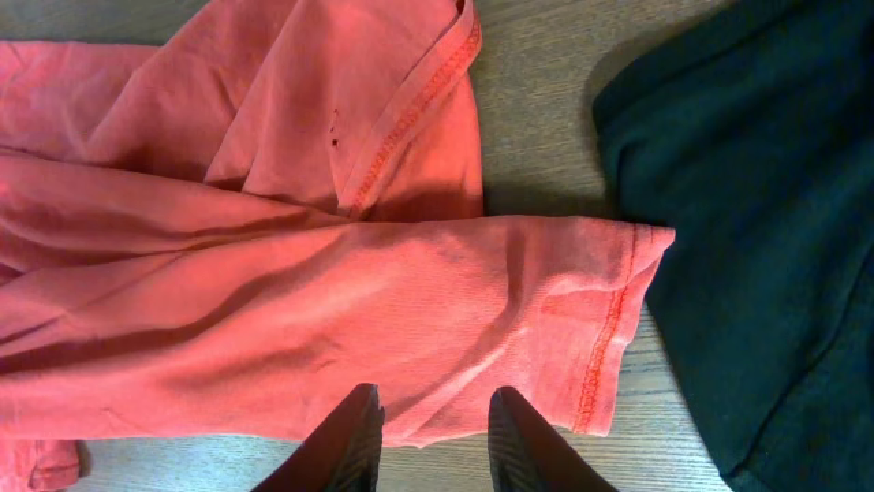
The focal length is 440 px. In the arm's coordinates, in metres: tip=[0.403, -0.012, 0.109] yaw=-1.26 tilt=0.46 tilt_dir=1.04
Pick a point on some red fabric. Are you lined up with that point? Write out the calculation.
Red fabric: at (210, 299)
Spot straight below the gripper: (505, 309)
Offset right in the image ≈ -0.157 m
Offset up in the image ≈ -0.008 m (measured parallel to the ground, though from here the point appears above the landing spot)
Image right, in the arm's axes = (cos(yaw), sin(yaw)) = (cos(-1.26), sin(-1.26)) = (0.306, -0.952)
Image up, in the arm's axes = (-sin(yaw), cos(yaw)) = (0.952, 0.306)
Move = offset right × image right + offset up × image up = -0.157 × (0.306, -0.952) + (-0.008) × (0.952, 0.306) = (-0.056, 0.147) m
Goal = tip + move = (0.403, -0.012) + (-0.056, 0.147) = (0.347, 0.135) m
Length of the move = √((-0.056)² + 0.147²) = 0.157 m
Lined up (within 0.02 m)? 0.157 ≥ 0.02, so no
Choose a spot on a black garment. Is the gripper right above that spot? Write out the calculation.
Black garment: at (735, 115)
Spot straight below the gripper: (505, 309)
Offset right in the image ≈ 0.081 m
Offset up in the image ≈ 0.077 m
Image right, in the arm's axes = (cos(yaw), sin(yaw)) = (cos(-1.26), sin(-1.26)) = (0.306, -0.952)
Image up, in the arm's axes = (-sin(yaw), cos(yaw)) = (0.952, 0.306)
Move = offset right × image right + offset up × image up = 0.081 × (0.306, -0.952) + 0.077 × (0.952, 0.306) = (0.098, -0.054) m
Goal = tip + move = (0.403, -0.012) + (0.098, -0.054) = (0.501, -0.066) m
Length of the move = √(0.098² + (-0.054)²) = 0.112 m
Lined up (within 0.02 m)? 0.112 ≥ 0.02, so no
